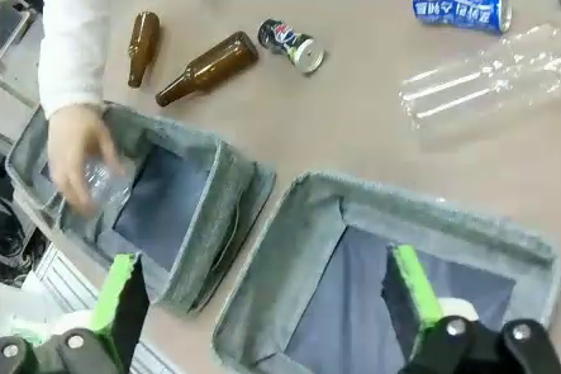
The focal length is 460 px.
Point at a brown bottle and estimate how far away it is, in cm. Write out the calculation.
Position in the image: (234, 53)
Edge pixels: (196, 58), (213, 86)
Size in pixels = sqrt((213 - 196)**2 + (86 - 58)**2) = 33 px
Physical size ~ 5.5 cm
Distance = focal length * physical size / size in pixels = 460 * 5.5 / 33 = 76.7 cm
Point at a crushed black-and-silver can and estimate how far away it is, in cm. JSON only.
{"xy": [279, 38], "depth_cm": 67.1}
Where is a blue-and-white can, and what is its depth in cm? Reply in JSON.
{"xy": [440, 3], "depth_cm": 53.7}
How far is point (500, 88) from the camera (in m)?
0.48
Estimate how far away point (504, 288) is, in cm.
37.2
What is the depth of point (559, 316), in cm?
33.3
